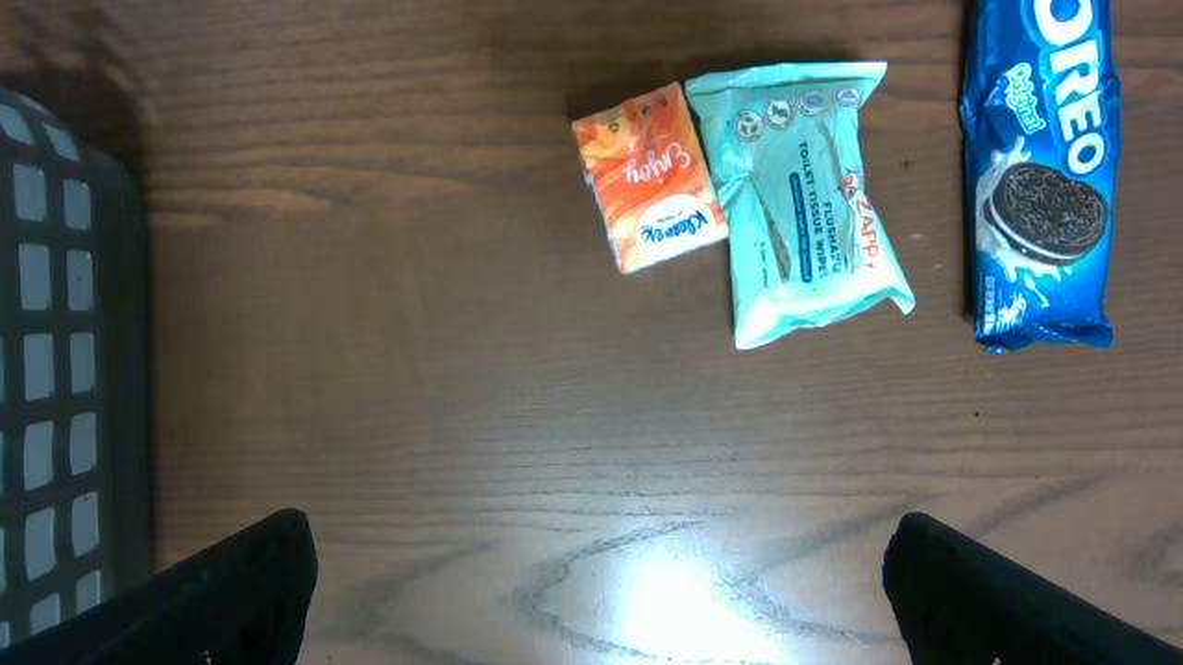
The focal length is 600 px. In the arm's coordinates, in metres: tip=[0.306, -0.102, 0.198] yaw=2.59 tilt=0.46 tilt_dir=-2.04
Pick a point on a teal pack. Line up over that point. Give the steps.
Teal pack: at (816, 266)
Spot straight below the gripper: (609, 402)
Gap right in the picture ≈ 0.089 m
Gap up in the picture ≈ 0.064 m
Picture right, in the arm's axes = (cos(yaw), sin(yaw)) = (cos(2.59), sin(2.59)) = (-0.852, 0.524)
Picture up, in the arm's axes = (-sin(yaw), cos(yaw)) = (-0.524, -0.852)
Move = gap right × picture right + gap up × picture up = 0.089 × (-0.852, 0.524) + 0.064 × (-0.524, -0.852) = (-0.109, -0.008) m
Target = tip + move = (0.306, -0.102) + (-0.109, -0.008) = (0.197, -0.110) m
Distance to move = √((-0.109)² + (-0.008)²) = 0.109 m
Lined up already (within 0.02 m)? 0.109 ≥ 0.02, so no
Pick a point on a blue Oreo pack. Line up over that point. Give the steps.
Blue Oreo pack: at (1041, 102)
Spot straight below the gripper: (609, 402)
Gap right in the picture ≈ 0.190 m
Gap up in the picture ≈ 0.139 m
Picture right, in the arm's axes = (cos(yaw), sin(yaw)) = (cos(2.59), sin(2.59)) = (-0.852, 0.524)
Picture up, in the arm's axes = (-sin(yaw), cos(yaw)) = (-0.524, -0.852)
Move = gap right × picture right + gap up × picture up = 0.190 × (-0.852, 0.524) + 0.139 × (-0.524, -0.852) = (-0.235, -0.019) m
Target = tip + move = (0.306, -0.102) + (-0.235, -0.019) = (0.071, -0.121) m
Distance to move = √((-0.235)² + (-0.019)²) = 0.236 m
Lined up already (within 0.02 m)? 0.236 ≥ 0.02, so no
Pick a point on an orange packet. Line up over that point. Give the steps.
Orange packet: at (647, 174)
Spot straight below the gripper: (609, 402)
Gap right in the picture ≈ 0.016 m
Gap up in the picture ≈ 0.106 m
Picture right, in the arm's axes = (cos(yaw), sin(yaw)) = (cos(2.59), sin(2.59)) = (-0.852, 0.524)
Picture up, in the arm's axes = (-sin(yaw), cos(yaw)) = (-0.524, -0.852)
Move = gap right × picture right + gap up × picture up = 0.016 × (-0.852, 0.524) + 0.106 × (-0.524, -0.852) = (-0.069, -0.082) m
Target = tip + move = (0.306, -0.102) + (-0.069, -0.082) = (0.237, -0.184) m
Distance to move = √((-0.069)² + (-0.082)²) = 0.107 m
Lined up already (within 0.02 m)? 0.107 ≥ 0.02, so no
